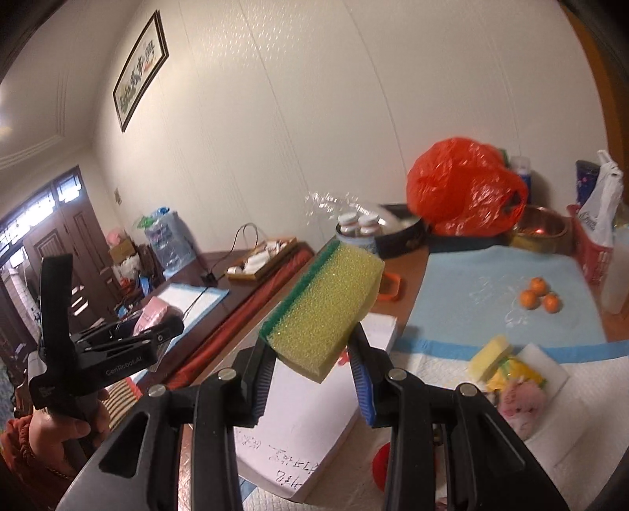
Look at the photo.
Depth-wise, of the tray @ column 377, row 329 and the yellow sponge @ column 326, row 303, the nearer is the yellow sponge.
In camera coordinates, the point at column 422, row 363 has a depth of 30.9cm.
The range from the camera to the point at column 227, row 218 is 128.7cm.
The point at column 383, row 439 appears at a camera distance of 23.1cm.
